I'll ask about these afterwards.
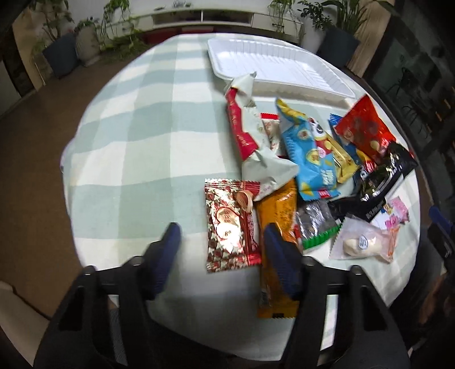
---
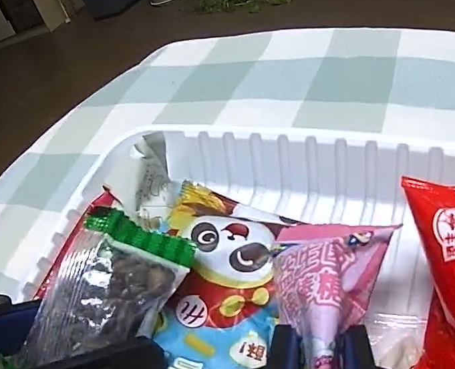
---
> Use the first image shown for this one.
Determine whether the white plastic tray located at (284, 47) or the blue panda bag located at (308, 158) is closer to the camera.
the blue panda bag
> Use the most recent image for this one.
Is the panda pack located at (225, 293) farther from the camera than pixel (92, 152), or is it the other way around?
pixel (92, 152)
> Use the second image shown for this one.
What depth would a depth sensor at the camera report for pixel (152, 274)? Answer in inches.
about 5 inches
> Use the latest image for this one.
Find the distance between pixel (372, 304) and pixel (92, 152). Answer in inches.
about 9 inches
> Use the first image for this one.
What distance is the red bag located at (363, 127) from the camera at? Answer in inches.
about 6 inches
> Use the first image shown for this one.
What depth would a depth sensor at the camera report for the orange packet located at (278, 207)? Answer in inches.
about 5 inches
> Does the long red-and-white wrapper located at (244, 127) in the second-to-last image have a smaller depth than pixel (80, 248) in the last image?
no
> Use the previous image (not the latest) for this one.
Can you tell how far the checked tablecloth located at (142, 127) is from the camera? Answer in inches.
about 7 inches
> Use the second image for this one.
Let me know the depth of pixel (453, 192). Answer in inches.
about 5 inches
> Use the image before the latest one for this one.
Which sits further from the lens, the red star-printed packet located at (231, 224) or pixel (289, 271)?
the red star-printed packet located at (231, 224)
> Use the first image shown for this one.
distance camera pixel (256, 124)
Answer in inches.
about 7 inches
